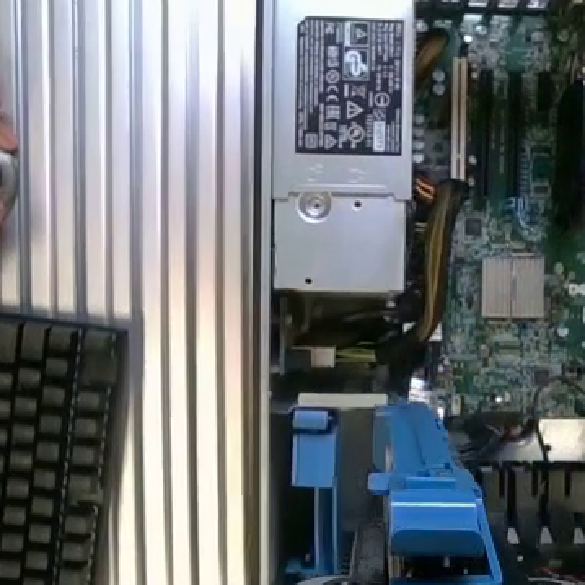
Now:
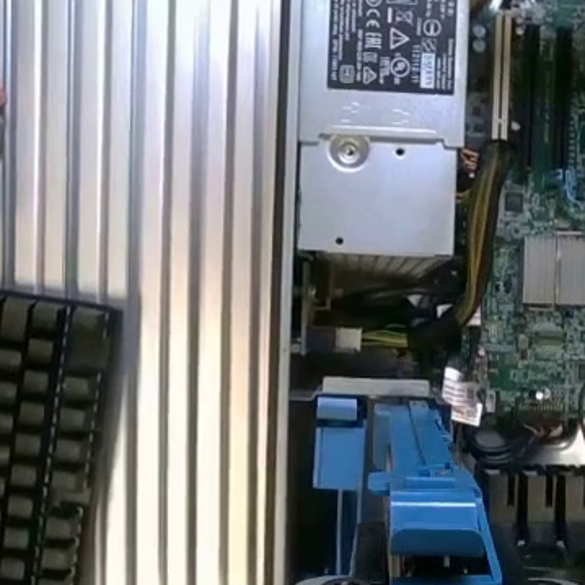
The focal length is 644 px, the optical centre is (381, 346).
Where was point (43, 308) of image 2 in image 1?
[58, 331]
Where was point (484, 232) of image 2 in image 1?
[440, 260]
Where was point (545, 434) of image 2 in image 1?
[505, 433]
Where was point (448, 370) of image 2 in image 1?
[414, 380]
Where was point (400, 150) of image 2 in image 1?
[357, 203]
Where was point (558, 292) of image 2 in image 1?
[514, 306]
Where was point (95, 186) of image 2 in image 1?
[100, 220]
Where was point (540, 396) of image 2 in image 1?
[500, 400]
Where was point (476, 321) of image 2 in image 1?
[437, 337]
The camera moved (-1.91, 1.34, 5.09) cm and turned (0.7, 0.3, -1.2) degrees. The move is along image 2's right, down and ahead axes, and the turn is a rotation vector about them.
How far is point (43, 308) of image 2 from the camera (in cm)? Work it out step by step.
Match in image 1: (58, 331)
Lens distortion: small
Without the rotation = (58, 331) rotated by (-0.7, -0.3, 1.2) degrees = (54, 332)
Shift in y = 332 − 308 = 24 px
Pixels from centre = 332 − 346 = -14 px
Depth = (focal length × move down − pixels from centre × move ahead) / shift = (644 × 1.34 − (-14) × 5.09) / 24 = (862.96 − (-71.26)) / 24 = 934.22 / 24 = 38.9 cm
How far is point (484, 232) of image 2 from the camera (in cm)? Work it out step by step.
Match in image 1: (440, 260)
Lens distortion: small
Without the rotation = (440, 260) rotated by (-0.7, -0.3, 1.2) degrees = (438, 269)
Shift in x = 438 − 484 = -46 px
Pixels from centre = 438 − 381 = 57 px
Depth = (focal length × move right − pixels from centre × move ahead) / shift = (644 × (-1.91) − 57 × 5.09) / (-46) = (-1230.04 − 290.13) / (-46) = -1520.17 / (-46) = 33.0 cm
